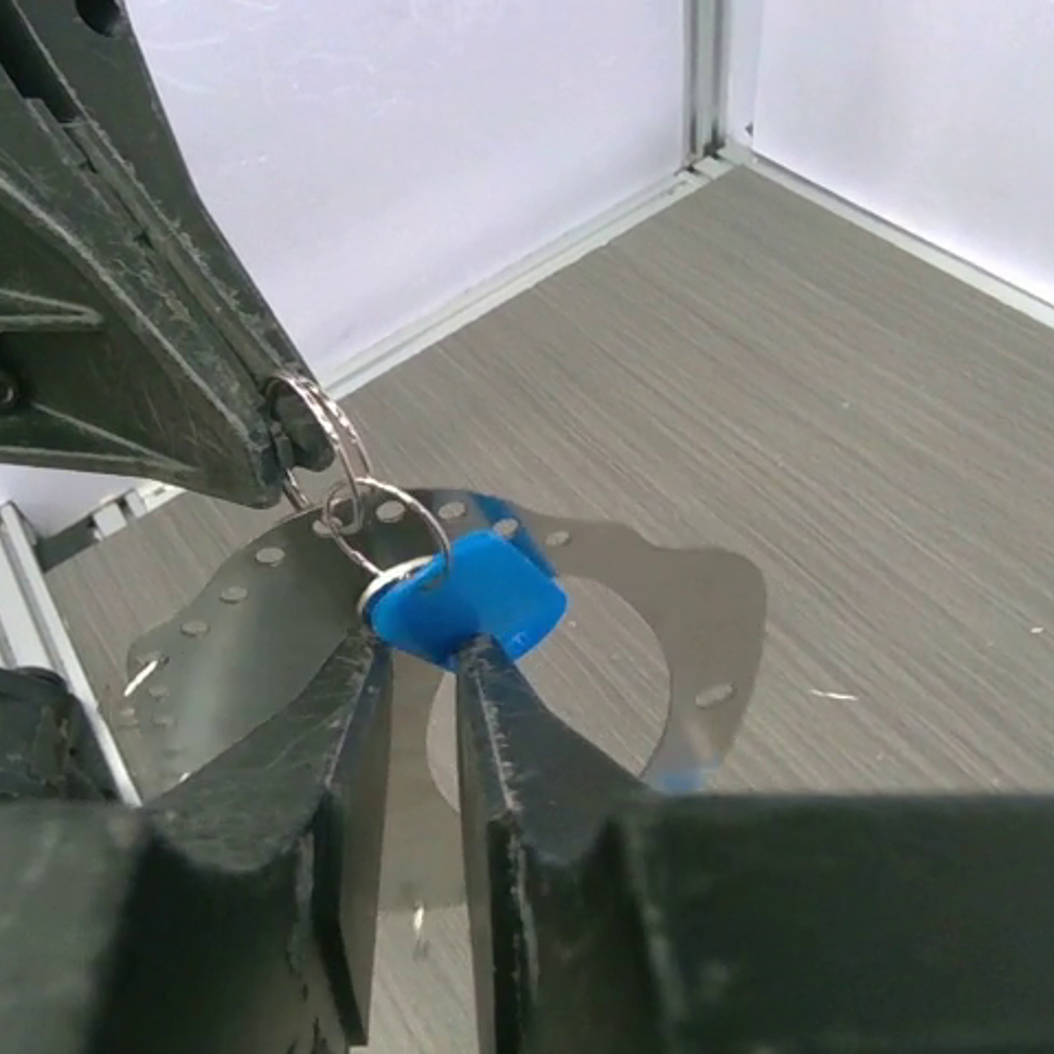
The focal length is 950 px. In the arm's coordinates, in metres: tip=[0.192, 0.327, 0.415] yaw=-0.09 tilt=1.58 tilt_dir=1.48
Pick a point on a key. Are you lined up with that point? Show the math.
Key: at (492, 598)
Going straight down, the gripper lands at: (419, 653)
Error right in the image: about 0.013 m
Error up in the image: about 0.005 m
Image right, in the arm's axes = (cos(yaw), sin(yaw)) = (cos(-0.09), sin(-0.09)) = (0.996, -0.090)
Image up, in the arm's axes = (-sin(yaw), cos(yaw)) = (0.090, 0.996)
Move = error right * image right + error up * image up = 0.013 * (0.996, -0.090) + 0.005 * (0.090, 0.996) = (0.013, 0.004) m
New position = tip + move = (0.192, 0.327) + (0.013, 0.004) = (0.205, 0.331) m
Length of the move = sqrt(0.013^2 + 0.004^2) = 0.014 m
Lined up (within 0.02 m)? 0.014 < 0.02, so yes
